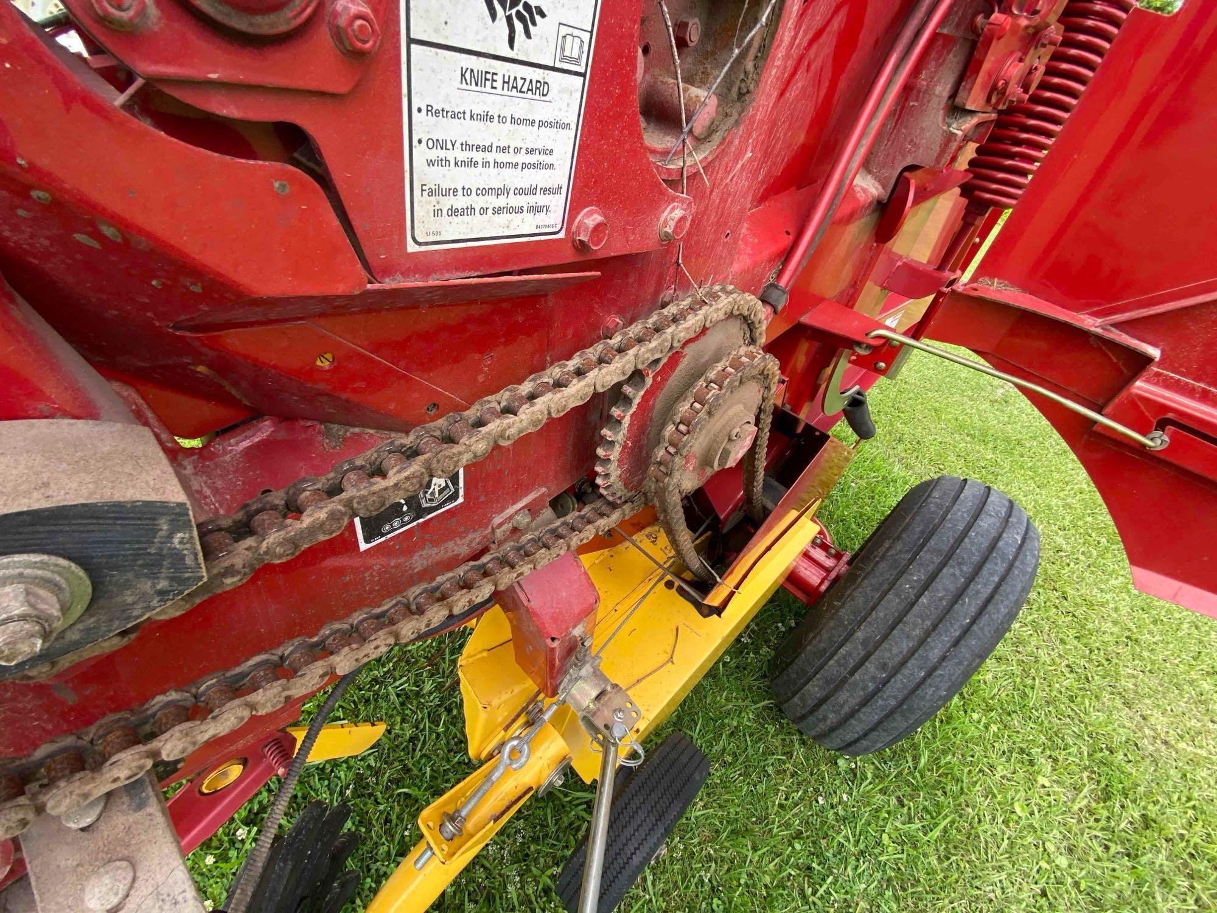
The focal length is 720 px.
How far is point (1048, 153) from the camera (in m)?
0.974
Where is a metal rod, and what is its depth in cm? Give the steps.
Location: (1017, 381)
Opposite edges: (871, 330), (1166, 444)
Size in pixels = sqrt((1166 - 871)^2 + (444 - 330)^2) = 316 px
Real size: about 40.1 cm
Distance from the camera = focal length * real size / size in pixels = 720 * 40.1 / 316 = 91.4 cm
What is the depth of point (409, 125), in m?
0.442
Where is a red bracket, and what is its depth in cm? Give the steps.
Location: (550, 618)
Opposite edges: (537, 685), (566, 552)
Size in pixels = sqrt((566 - 537)^2 + (685 - 552)^2) = 136 px
Real size: about 14.1 cm
Distance from the camera = focal length * real size / size in pixels = 720 * 14.1 / 136 = 74.6 cm
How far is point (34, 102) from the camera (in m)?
0.344
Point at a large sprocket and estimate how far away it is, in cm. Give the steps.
Location: (656, 406)
Opposite edges: (597, 484), (734, 316)
Size in pixels = sqrt((734 - 597)^2 + (484 - 316)^2) = 217 px
Real size: about 21.9 cm
Distance from the camera = focal length * real size / size in pixels = 720 * 21.9 / 217 = 72.7 cm
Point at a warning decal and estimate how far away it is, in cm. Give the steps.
Location: (411, 510)
Opposite edges: (358, 538), (463, 482)
Size in pixels = sqrt((463 - 358)^2 + (538 - 482)^2) = 119 px
Real size: about 10.1 cm
Distance from the camera = focal length * real size / size in pixels = 720 * 10.1 / 119 = 61.1 cm
